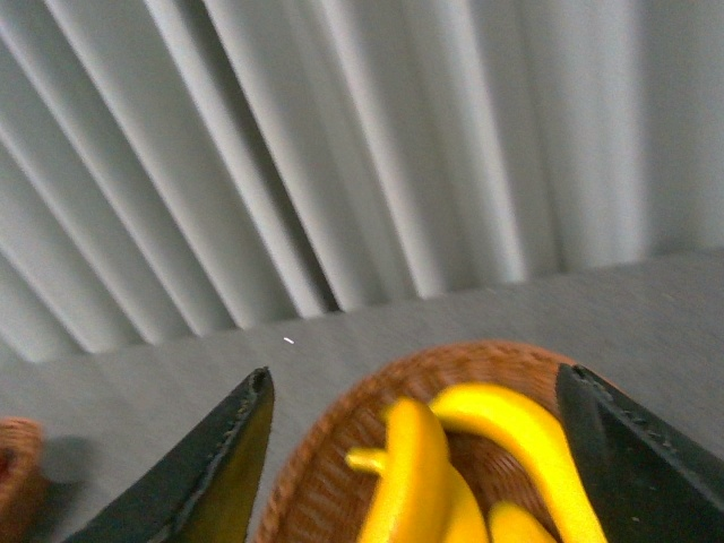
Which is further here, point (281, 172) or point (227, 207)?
point (227, 207)

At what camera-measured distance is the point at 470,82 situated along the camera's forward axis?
1.473ft

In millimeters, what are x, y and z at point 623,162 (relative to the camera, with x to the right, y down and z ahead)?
(270, -118, 462)

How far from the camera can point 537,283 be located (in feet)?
1.714

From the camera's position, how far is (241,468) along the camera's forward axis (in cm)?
7.9

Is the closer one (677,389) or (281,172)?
(677,389)

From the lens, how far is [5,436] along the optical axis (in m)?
0.524

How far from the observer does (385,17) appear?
1.437 ft

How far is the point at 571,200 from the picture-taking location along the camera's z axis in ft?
1.698

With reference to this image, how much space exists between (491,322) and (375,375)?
0.172 meters

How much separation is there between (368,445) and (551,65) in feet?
1.313

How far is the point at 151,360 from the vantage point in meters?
0.675

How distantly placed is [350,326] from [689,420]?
0.363 metres

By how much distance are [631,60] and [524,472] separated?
1.216 ft

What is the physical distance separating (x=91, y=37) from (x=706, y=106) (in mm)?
633

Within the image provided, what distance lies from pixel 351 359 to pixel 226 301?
0.237 meters

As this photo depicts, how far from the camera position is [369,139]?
49.0 centimetres

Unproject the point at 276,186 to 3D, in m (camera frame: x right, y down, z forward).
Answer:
(-0.105, -0.111, 0.550)

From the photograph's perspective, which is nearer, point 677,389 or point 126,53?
point 677,389

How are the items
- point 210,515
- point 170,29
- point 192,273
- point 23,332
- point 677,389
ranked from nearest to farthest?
1. point 210,515
2. point 677,389
3. point 170,29
4. point 192,273
5. point 23,332

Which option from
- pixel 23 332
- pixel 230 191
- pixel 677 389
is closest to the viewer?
pixel 677 389

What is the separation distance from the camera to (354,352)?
528mm

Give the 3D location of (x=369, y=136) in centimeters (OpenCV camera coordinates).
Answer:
(0.7, -15.2, 48.7)
